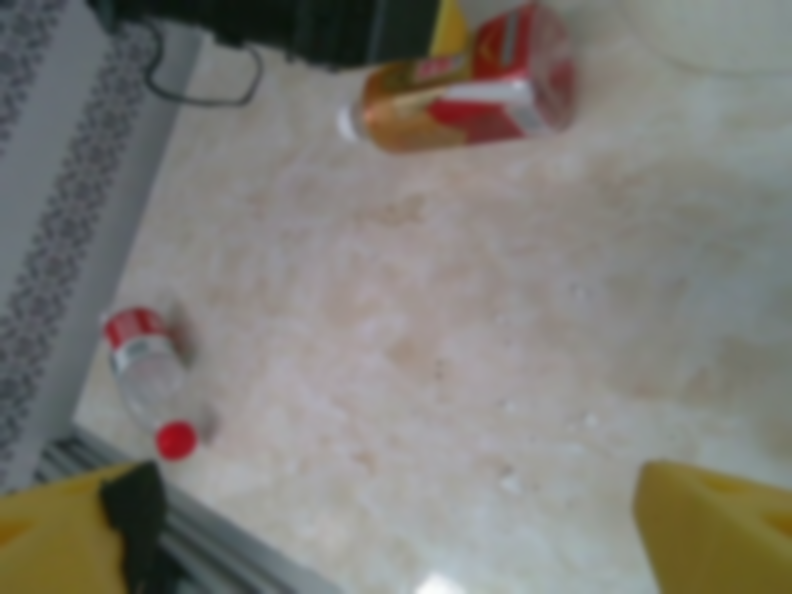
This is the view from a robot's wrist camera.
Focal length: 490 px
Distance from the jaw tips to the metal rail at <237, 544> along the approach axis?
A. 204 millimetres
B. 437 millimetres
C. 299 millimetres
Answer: A
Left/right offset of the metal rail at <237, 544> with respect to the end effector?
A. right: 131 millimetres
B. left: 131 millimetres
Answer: B
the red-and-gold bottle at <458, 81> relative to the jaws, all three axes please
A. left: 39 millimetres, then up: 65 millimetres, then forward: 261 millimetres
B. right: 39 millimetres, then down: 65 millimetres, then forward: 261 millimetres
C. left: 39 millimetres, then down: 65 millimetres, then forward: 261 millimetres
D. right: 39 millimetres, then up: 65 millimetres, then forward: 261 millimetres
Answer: D
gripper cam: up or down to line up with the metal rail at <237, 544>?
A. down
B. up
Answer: A
